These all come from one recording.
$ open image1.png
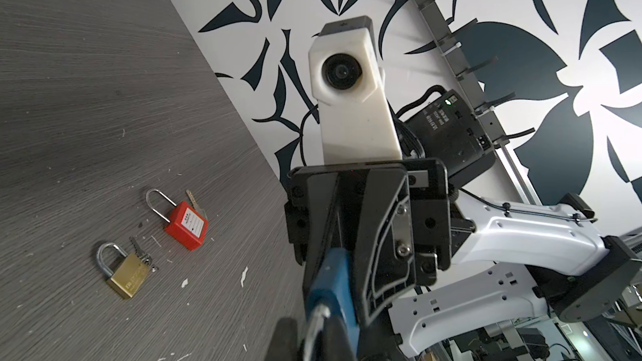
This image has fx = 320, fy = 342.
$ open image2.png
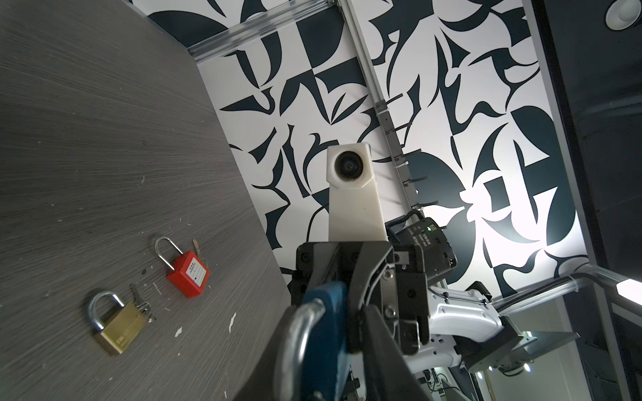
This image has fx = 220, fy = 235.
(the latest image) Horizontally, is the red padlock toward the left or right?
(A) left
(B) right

(A)

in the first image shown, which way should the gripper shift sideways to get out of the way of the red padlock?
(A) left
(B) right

(B)

